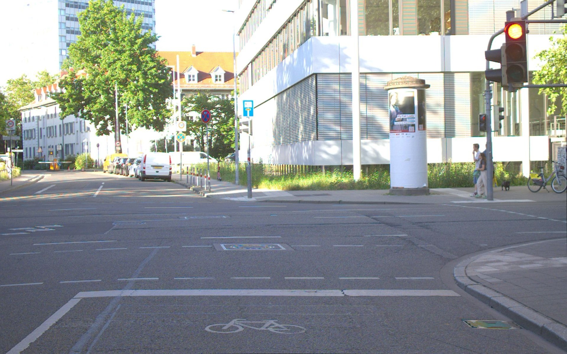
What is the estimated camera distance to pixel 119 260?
15020 mm

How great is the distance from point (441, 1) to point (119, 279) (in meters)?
42.9

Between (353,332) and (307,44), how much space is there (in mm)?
46035

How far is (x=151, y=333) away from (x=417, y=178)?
1102 inches

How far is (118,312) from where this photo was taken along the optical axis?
10088 mm

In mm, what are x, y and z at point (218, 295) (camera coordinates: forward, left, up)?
(11294, 710, -1354)

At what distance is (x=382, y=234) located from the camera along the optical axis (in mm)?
19215

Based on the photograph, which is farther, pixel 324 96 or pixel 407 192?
pixel 324 96

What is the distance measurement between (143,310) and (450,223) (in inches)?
506

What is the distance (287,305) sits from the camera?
10.6 meters

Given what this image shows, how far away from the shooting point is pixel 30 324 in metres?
9.46

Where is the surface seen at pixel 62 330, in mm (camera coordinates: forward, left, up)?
(9146, 1982, -1415)

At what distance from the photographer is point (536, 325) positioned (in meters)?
9.37

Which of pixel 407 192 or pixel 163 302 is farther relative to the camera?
pixel 407 192

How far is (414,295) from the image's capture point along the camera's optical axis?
1144 cm

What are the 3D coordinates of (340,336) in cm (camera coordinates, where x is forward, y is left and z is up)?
(889, -51, -142)

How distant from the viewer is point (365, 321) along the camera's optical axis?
31.6 feet

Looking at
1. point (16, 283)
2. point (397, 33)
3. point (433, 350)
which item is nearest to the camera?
point (433, 350)

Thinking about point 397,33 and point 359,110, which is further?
point 397,33

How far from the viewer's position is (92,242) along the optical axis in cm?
1825

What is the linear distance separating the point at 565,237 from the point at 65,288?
997 cm

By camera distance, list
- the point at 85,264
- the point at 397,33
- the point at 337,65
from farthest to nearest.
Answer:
the point at 397,33, the point at 337,65, the point at 85,264

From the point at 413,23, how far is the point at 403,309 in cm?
3825
